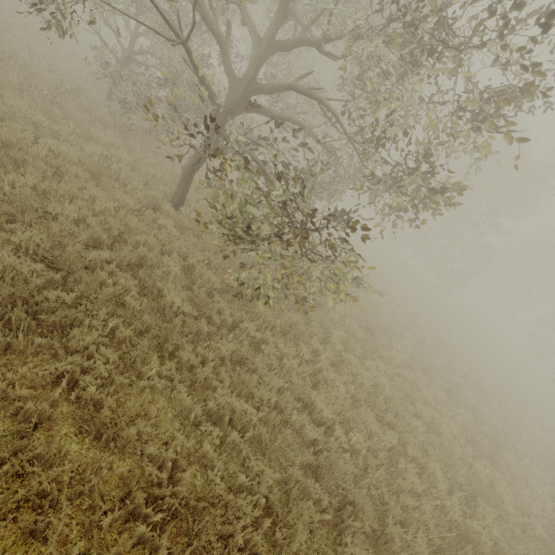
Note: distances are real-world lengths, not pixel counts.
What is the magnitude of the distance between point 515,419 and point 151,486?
48.4 feet

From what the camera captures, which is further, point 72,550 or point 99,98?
point 99,98

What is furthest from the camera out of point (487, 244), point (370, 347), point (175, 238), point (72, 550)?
point (487, 244)

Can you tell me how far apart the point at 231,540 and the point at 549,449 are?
47.3ft

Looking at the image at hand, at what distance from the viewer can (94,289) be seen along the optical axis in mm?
4711

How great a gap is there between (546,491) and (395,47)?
13.2 meters

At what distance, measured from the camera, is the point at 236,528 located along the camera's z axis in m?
3.29

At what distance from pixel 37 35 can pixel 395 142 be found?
70.4ft

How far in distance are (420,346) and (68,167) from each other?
1431cm

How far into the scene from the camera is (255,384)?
494 cm

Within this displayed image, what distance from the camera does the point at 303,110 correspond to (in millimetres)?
10383

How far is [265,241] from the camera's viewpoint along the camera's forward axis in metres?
5.61

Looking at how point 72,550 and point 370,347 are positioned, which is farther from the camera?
point 370,347

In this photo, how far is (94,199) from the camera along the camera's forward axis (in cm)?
695

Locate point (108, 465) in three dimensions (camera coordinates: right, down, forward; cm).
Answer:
(-205, 228, 337)

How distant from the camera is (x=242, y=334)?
639 centimetres

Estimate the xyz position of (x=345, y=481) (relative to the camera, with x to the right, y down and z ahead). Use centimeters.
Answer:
(121, 363, 493)

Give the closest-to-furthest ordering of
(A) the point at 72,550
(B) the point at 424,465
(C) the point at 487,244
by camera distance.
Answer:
(A) the point at 72,550, (B) the point at 424,465, (C) the point at 487,244

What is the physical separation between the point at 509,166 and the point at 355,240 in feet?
46.0

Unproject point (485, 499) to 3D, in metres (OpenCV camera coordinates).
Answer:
(4.74, 5.05, 6.33)

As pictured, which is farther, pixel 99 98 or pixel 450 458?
pixel 99 98

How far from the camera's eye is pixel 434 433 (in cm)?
780

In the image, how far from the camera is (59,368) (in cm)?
357
